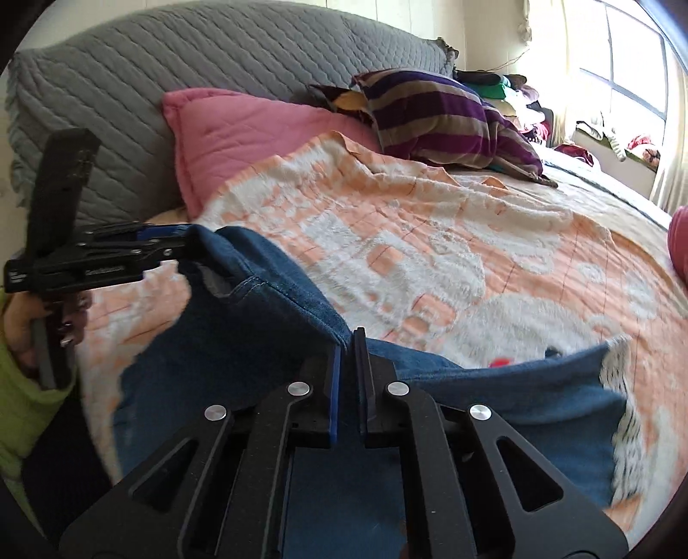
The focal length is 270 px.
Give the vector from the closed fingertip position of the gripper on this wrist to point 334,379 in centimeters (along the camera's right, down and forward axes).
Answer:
(-0.4, -0.1, -4.4)

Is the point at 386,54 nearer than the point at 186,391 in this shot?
No

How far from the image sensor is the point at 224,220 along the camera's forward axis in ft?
1.297

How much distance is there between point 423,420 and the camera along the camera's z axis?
6.1 cm

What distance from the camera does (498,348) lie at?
222 millimetres

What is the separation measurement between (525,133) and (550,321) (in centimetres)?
168.5

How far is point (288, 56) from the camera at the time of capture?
0.563 metres

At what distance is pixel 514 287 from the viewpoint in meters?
0.285

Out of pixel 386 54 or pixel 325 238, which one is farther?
pixel 386 54

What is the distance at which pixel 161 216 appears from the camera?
44.5 centimetres

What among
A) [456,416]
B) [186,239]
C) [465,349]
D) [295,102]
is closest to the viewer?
[456,416]

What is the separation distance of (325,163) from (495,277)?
14.37 inches

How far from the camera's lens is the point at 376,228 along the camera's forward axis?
39.3 cm

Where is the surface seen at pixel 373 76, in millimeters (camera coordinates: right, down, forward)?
(78, -514, 544)

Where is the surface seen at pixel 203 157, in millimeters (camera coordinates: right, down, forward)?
(-270, -225, 421)

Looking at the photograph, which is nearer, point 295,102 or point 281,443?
point 281,443

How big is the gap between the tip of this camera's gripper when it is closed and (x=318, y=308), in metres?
0.024

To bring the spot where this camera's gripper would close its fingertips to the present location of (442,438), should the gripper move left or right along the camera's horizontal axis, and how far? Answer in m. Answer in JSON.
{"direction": "right", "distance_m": 0.024}

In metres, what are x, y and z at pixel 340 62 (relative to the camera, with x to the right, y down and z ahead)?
(-0.012, -0.724, 0.692)

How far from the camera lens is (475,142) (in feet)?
1.762

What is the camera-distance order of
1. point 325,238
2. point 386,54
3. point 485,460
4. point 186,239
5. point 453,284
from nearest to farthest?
point 485,460
point 186,239
point 453,284
point 325,238
point 386,54

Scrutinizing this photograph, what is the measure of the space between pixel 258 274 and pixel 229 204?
0.318 meters

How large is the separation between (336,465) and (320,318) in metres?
0.103

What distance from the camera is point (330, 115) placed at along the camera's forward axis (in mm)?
576

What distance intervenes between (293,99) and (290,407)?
0.794 m

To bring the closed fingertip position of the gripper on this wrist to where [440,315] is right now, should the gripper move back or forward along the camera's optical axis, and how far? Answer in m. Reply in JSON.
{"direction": "forward", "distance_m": 0.133}

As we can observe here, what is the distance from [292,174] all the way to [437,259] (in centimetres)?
29.1
